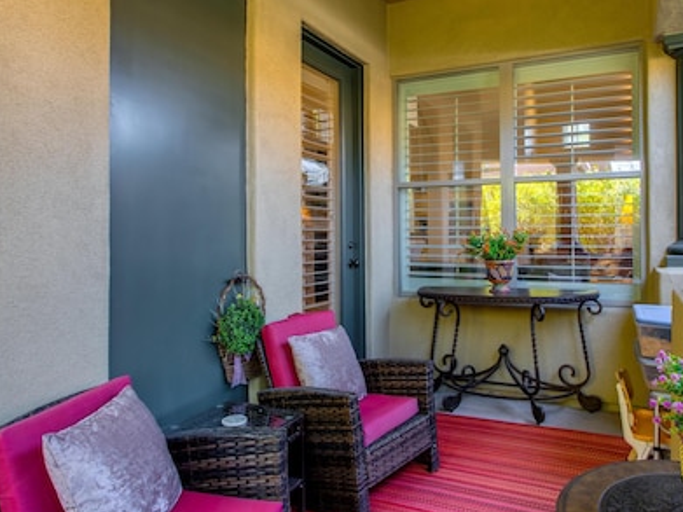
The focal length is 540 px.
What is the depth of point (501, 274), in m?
3.938
